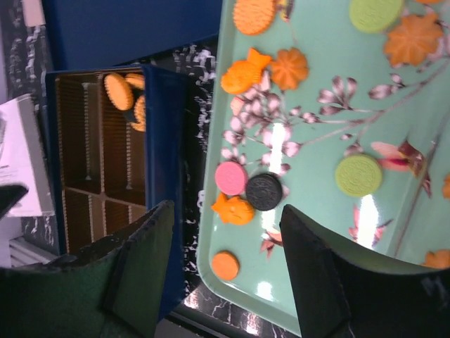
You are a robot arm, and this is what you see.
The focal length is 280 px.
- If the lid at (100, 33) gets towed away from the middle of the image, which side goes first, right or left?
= left
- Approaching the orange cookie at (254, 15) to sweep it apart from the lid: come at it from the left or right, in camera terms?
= left
